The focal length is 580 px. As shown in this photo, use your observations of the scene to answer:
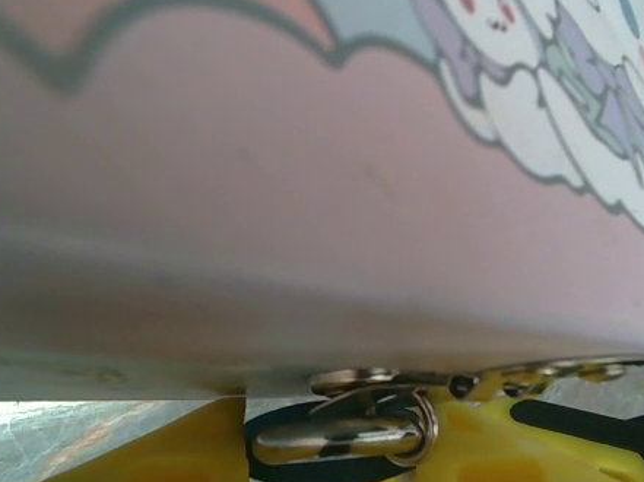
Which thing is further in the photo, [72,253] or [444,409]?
[444,409]

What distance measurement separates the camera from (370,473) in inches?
3.17

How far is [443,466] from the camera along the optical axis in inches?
2.79

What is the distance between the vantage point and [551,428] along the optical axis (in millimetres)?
122

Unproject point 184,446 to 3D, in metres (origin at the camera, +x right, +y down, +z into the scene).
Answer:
(-0.018, 0.027, 0.076)

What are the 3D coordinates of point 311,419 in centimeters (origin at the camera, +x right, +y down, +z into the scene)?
(-0.1, 2.1, 6.8)

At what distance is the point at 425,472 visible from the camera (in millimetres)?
71

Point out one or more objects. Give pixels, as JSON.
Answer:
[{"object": "pastel tin", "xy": [301, 85]}]

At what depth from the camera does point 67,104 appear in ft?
0.107

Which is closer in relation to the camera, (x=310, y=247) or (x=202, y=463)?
(x=310, y=247)

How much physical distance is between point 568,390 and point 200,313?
34.8 centimetres

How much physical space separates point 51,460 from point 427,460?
0.122m

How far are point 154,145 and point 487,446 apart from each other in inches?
2.39

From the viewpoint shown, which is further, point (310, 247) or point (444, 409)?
point (444, 409)

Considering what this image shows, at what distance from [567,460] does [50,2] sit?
0.073 m

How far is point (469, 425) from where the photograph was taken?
82mm

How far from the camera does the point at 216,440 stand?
0.077 metres

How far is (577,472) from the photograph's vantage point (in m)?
0.069
